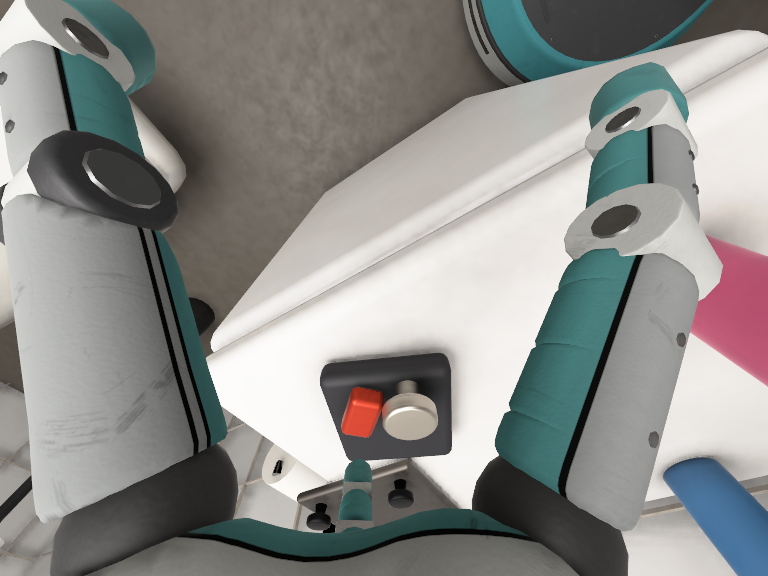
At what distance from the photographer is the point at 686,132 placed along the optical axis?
0.061 meters

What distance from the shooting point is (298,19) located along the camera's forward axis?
2.696ft

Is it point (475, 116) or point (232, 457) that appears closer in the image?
point (475, 116)

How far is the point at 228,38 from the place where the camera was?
2.767 ft

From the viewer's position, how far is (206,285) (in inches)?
50.80

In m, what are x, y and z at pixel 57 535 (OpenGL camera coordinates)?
(-0.036, -0.028, -0.031)

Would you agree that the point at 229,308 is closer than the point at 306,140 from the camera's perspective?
No

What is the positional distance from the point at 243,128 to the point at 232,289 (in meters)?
0.687

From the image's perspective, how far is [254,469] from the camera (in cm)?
110.4

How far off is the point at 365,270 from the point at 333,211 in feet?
1.186

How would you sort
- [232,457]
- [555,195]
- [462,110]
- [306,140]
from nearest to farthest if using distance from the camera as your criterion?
[555,195]
[462,110]
[306,140]
[232,457]

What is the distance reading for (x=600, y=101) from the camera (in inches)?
2.99

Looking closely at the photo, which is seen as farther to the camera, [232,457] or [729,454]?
[232,457]

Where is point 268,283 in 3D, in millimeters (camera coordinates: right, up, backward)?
(-167, 7, -406)

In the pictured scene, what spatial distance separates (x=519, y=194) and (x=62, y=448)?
254 mm

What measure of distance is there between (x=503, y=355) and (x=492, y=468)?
0.889 ft

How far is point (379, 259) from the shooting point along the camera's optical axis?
0.291m

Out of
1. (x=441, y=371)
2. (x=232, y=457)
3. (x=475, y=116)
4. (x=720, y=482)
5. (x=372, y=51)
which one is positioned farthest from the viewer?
(x=232, y=457)

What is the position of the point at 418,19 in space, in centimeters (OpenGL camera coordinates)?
(10.1, 78.8, -82.2)

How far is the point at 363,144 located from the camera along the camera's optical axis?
0.991 metres

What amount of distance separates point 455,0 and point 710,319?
104.6 cm

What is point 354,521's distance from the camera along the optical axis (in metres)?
0.133

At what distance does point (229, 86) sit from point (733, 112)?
1.156 metres
